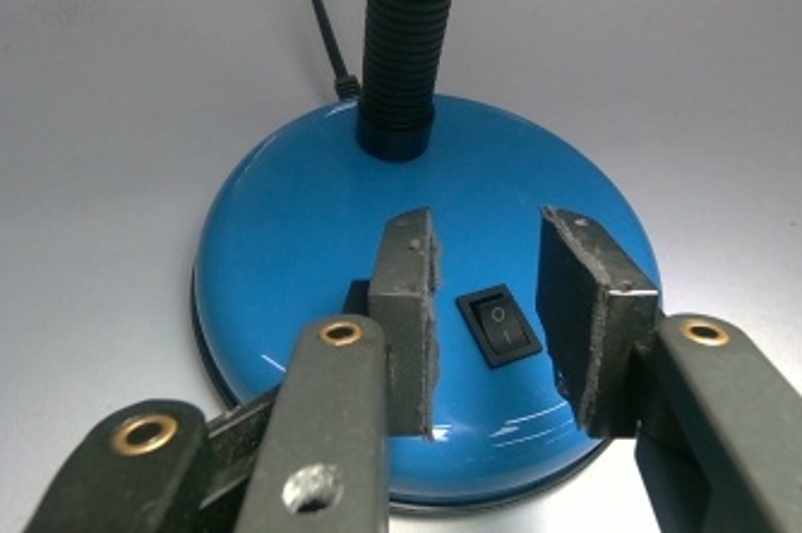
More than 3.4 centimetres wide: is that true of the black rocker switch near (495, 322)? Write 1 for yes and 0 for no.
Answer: 0
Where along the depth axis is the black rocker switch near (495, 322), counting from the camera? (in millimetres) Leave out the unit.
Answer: 130
